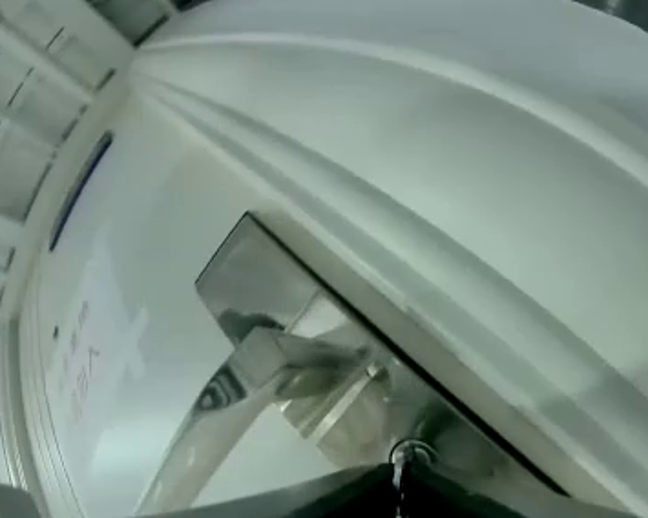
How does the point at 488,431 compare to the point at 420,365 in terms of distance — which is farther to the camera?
the point at 420,365

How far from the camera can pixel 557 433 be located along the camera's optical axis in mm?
69

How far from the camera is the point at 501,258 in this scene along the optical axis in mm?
93

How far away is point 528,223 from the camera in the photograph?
87 mm

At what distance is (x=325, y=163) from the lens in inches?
6.19

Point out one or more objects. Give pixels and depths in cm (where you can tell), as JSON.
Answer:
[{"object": "handle", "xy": [212, 398], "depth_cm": 9.9}, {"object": "small key", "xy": [400, 460]}]

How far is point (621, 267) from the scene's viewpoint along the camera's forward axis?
2.46 inches

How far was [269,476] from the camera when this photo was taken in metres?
0.14

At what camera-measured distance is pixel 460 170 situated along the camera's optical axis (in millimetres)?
108

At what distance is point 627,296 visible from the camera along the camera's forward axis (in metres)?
0.06

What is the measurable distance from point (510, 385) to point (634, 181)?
0.10 meters

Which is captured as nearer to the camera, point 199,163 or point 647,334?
point 647,334

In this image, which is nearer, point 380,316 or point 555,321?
point 555,321

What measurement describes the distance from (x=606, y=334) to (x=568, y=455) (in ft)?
0.20

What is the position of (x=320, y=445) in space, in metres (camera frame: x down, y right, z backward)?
(0.098, -0.007, -0.127)

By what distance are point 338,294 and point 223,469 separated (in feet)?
0.48

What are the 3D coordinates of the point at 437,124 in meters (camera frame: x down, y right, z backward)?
(-0.063, 0.047, -0.119)

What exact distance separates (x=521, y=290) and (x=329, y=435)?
0.386 feet
